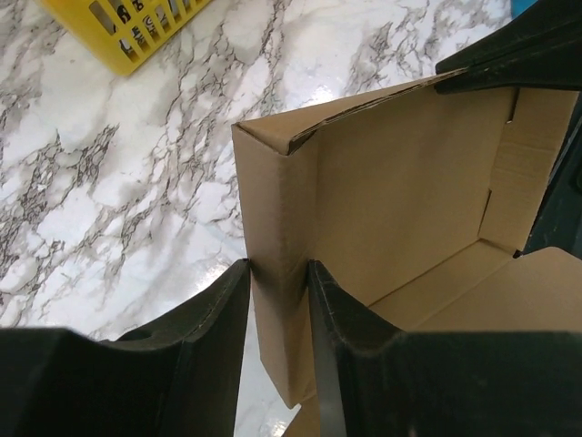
1. Suppose the yellow plastic basket at (122,31) gets nudged to the left in the picture; would it end up more centred?
A. yes B. no
B. no
2. Does dragging the yellow plastic basket at (122,31) rightward take it away from the middle of the image?
A. no B. yes
A. no
